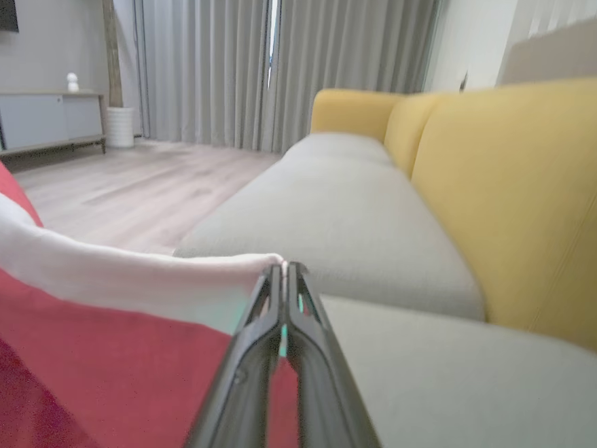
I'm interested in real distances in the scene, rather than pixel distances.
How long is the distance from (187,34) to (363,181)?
336.3 centimetres

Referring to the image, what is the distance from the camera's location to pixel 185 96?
3.731 m

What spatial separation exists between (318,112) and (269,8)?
1422mm

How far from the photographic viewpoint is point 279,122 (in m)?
3.685

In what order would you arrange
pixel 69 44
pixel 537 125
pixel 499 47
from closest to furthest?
pixel 537 125 < pixel 499 47 < pixel 69 44

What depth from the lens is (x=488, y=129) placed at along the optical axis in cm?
77.7

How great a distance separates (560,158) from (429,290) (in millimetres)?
265

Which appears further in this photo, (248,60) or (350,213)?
(248,60)

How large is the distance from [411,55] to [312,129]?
1343 millimetres

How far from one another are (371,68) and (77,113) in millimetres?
2649

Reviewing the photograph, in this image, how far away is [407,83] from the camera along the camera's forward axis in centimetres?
339.8

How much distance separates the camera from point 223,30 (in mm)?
3477

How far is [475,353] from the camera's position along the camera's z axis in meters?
0.342

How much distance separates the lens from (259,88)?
3606mm

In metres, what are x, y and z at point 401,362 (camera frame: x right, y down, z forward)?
(0.096, 0.130, 0.310)

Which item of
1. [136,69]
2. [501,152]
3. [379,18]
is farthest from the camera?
[136,69]

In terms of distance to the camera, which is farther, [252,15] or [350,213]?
[252,15]

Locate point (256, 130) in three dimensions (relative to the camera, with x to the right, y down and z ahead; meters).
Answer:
(-0.470, -1.032, 3.746)

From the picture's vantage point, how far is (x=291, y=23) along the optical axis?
132.87 inches

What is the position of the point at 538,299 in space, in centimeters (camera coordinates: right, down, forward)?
(35.2, 11.1, 49.5)

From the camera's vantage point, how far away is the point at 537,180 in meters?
0.534

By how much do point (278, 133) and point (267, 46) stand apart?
84.7cm

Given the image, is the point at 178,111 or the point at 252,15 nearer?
the point at 252,15
